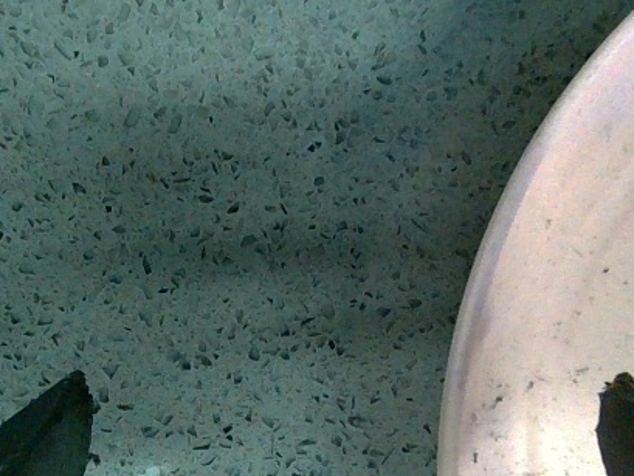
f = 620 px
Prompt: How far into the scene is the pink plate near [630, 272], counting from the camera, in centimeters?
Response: Around 13.9 centimeters

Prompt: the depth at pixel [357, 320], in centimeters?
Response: Around 13.1 centimeters

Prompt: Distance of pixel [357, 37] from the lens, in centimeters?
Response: Around 13.4 centimeters

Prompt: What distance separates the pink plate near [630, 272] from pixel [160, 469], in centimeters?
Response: Around 11.0 centimeters

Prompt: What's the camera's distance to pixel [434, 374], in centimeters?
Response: Around 13.4 centimeters

